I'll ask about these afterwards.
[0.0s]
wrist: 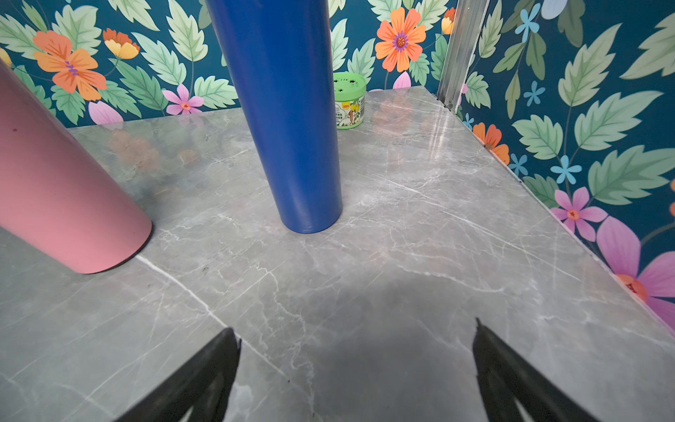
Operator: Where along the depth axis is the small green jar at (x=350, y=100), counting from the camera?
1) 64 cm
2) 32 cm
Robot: 2
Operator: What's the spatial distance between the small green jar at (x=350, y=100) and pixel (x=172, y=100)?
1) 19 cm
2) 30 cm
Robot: 2
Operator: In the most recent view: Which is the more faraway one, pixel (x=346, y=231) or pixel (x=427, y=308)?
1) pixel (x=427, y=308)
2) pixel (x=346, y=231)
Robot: 2
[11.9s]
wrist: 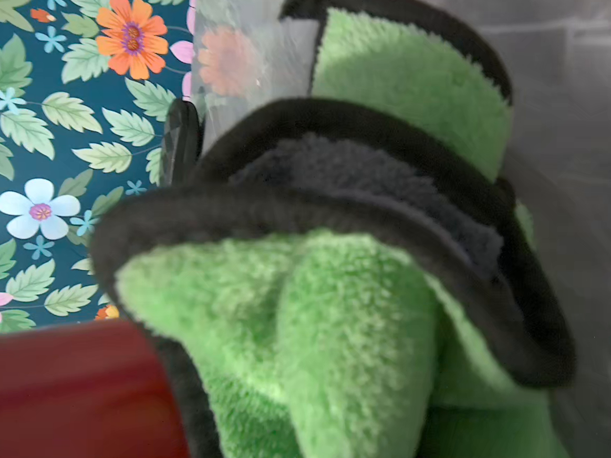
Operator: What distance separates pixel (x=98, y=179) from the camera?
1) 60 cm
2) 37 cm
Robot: 1
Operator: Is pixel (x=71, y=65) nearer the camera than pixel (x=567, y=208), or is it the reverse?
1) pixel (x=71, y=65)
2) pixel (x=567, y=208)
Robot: 2
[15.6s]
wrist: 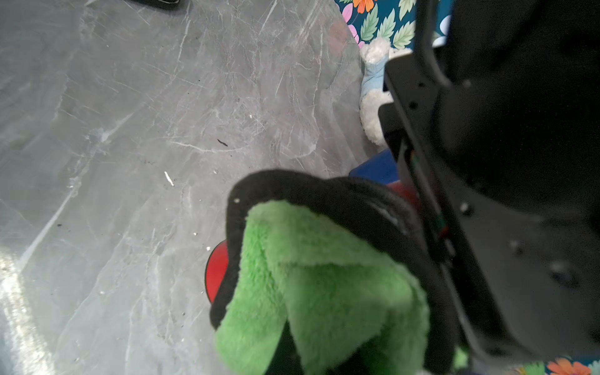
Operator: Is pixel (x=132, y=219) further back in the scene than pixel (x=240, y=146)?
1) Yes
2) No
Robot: 2
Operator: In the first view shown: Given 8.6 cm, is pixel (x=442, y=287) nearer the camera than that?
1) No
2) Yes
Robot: 1
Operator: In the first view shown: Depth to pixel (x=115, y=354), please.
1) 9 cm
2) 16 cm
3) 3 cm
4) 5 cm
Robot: 2
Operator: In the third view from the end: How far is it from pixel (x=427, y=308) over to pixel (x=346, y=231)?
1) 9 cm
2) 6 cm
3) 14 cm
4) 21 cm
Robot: 1
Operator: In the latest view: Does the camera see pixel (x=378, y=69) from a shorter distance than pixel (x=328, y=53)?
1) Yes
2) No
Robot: 1
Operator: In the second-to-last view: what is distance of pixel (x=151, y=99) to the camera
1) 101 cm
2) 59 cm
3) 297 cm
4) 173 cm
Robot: 2
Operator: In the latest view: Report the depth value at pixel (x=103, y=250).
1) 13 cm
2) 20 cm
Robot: 2
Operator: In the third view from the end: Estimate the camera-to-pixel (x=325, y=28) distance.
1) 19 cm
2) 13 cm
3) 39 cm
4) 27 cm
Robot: 2
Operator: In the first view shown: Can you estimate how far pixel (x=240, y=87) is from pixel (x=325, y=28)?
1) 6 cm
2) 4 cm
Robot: 1
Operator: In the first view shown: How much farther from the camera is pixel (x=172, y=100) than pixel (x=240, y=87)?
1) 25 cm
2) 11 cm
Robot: 1
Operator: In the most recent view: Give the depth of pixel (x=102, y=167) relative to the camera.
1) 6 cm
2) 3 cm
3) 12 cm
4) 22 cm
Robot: 4
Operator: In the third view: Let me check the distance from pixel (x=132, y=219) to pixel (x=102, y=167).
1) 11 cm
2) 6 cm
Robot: 2
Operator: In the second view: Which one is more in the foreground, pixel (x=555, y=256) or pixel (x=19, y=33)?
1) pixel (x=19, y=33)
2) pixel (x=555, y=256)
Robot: 2
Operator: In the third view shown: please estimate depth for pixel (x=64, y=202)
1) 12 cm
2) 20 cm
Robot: 2
